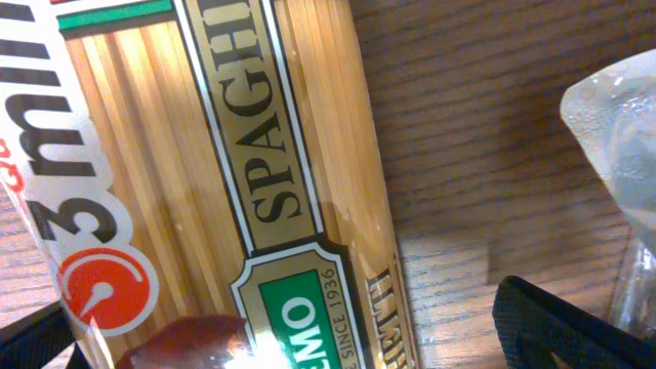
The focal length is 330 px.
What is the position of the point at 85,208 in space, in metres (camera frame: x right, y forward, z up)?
(-0.045, 0.062, -0.005)

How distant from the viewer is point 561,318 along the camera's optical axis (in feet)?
0.23

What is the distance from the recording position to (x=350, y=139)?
2.69 inches

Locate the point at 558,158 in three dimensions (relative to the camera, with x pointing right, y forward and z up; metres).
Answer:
(0.066, 0.093, 0.007)

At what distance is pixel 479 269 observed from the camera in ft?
0.34

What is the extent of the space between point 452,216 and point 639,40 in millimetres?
65

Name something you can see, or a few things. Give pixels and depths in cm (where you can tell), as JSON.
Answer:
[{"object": "clear bag", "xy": [620, 133]}, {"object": "red-ended spaghetti packet", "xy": [236, 154], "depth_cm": 6.5}]

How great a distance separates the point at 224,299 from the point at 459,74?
0.08 metres

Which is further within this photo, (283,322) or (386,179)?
(386,179)

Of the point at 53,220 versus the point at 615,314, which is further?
the point at 615,314

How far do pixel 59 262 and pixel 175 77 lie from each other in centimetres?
4.2

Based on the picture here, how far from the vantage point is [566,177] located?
9.4 cm

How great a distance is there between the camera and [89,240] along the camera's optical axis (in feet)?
0.21

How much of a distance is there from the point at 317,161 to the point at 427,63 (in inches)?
1.82

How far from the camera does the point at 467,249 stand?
0.332ft

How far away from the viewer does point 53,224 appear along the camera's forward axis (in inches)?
2.45

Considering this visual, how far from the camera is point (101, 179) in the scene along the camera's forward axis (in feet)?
0.20

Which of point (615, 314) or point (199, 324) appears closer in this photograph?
point (199, 324)
